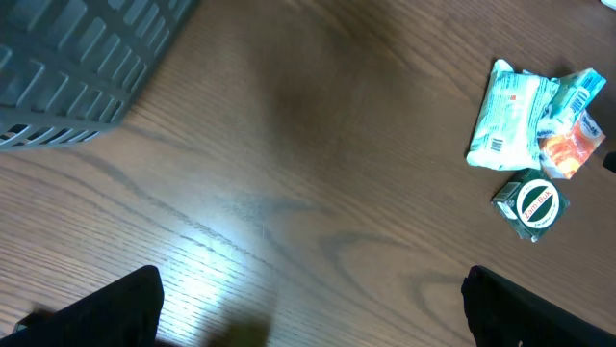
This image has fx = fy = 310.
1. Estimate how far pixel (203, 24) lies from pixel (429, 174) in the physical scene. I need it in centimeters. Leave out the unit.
29.4
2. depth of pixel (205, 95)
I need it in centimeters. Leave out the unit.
32.0
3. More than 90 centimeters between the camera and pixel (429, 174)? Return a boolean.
False
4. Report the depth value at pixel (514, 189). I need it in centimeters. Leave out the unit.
35.4
